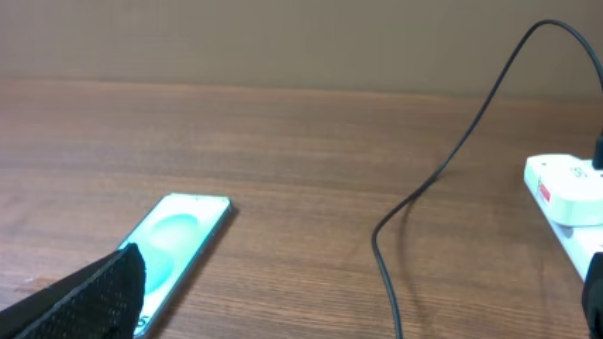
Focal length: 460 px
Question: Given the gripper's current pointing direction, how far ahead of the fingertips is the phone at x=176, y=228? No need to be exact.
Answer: 0.23 m

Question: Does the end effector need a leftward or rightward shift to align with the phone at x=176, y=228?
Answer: Left

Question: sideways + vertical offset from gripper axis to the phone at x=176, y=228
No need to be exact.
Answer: Left: 0.16 m, down: 0.18 m

